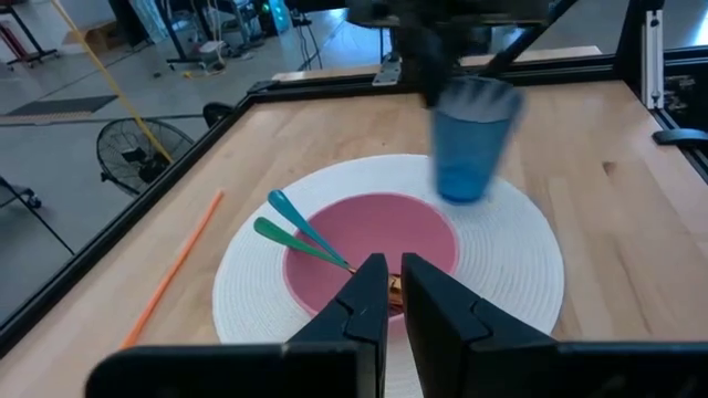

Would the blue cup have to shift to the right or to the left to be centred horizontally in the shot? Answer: left
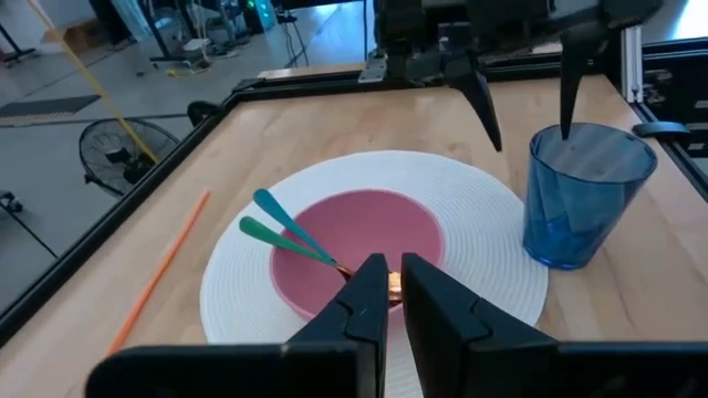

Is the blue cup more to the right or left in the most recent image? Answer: right
